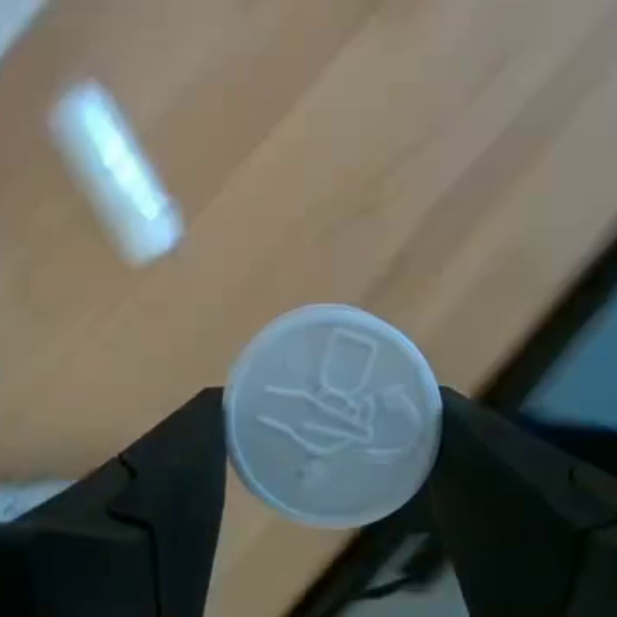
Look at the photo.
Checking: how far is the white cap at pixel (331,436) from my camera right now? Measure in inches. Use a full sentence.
Measured from the camera, the white cap at pixel (331,436) is 3.8 in away.
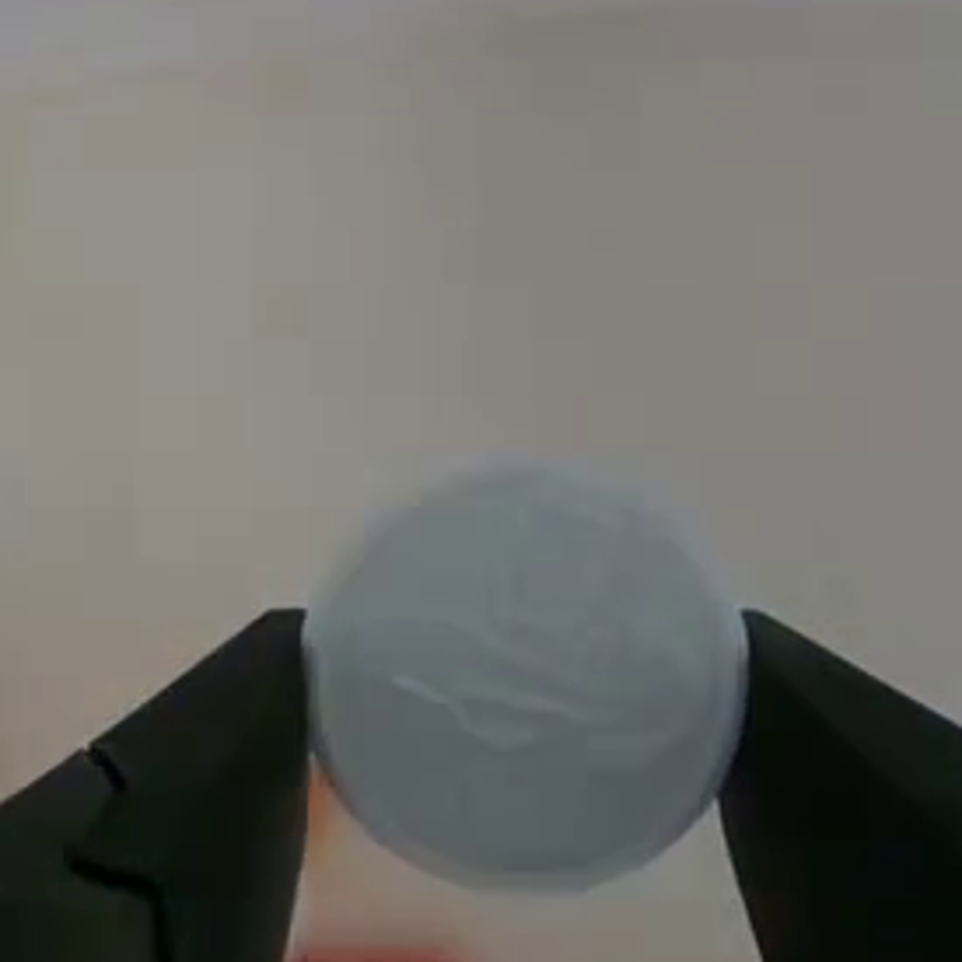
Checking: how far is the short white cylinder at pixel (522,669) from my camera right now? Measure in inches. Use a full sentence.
Measured from the camera, the short white cylinder at pixel (522,669) is 3.8 in away.
